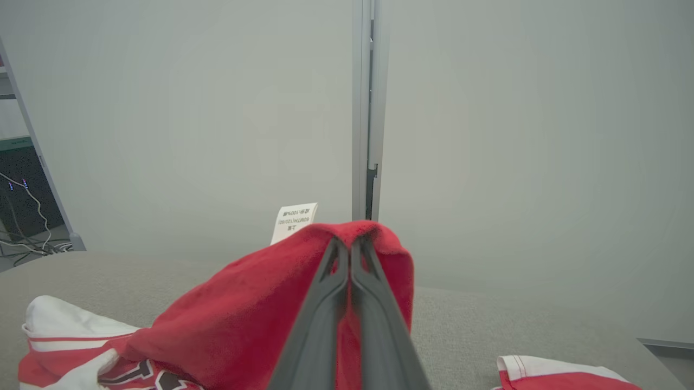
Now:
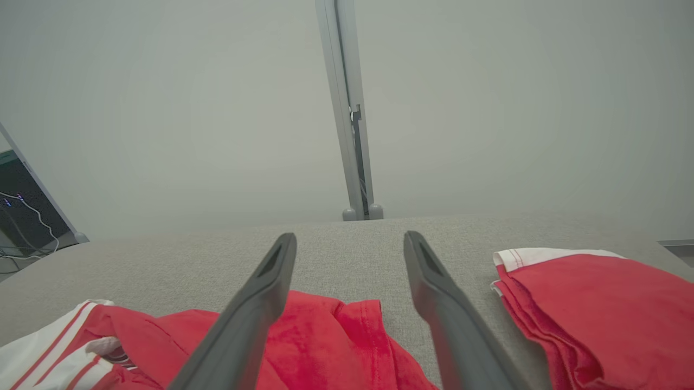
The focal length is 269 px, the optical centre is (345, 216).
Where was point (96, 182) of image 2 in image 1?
[105, 189]
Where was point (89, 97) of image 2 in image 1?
[121, 111]
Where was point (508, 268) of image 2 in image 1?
[511, 377]
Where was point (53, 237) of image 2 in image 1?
[46, 229]
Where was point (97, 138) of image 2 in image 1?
[118, 150]
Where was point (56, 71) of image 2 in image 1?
[94, 82]
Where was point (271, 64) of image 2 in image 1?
[301, 114]
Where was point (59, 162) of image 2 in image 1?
[74, 164]
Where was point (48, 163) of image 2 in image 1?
[63, 163]
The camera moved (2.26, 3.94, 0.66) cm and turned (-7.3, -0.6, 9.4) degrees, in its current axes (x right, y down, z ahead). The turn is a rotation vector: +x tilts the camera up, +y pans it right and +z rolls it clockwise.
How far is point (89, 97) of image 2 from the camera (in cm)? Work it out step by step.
In image 1: (121, 111)
Lens distortion: too large to triangulate
Depth by eye ≈ 66.9 cm
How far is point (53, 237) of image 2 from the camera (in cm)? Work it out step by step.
In image 1: (46, 229)
Lens distortion: too large to triangulate
Depth by eye ≈ 154.7 cm
